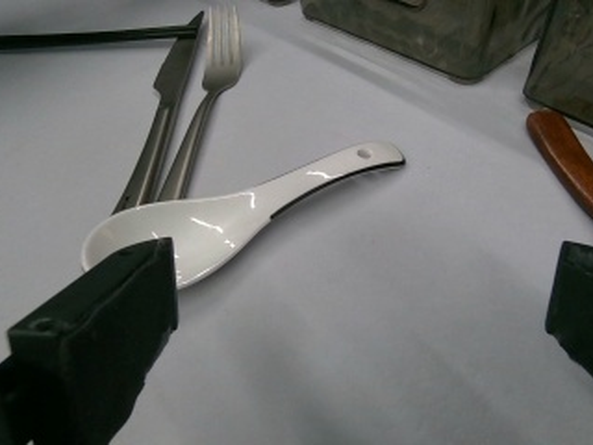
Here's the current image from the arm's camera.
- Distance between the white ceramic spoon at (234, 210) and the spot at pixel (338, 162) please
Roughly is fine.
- 5cm
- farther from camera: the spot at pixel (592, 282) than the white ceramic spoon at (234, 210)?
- no
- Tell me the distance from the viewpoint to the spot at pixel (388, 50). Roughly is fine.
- Around 24cm.
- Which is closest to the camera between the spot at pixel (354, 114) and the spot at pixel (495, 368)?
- The spot at pixel (495, 368) is closer.
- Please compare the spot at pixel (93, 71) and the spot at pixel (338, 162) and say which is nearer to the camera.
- The spot at pixel (338, 162), by the look of it.
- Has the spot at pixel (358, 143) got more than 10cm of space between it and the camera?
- yes
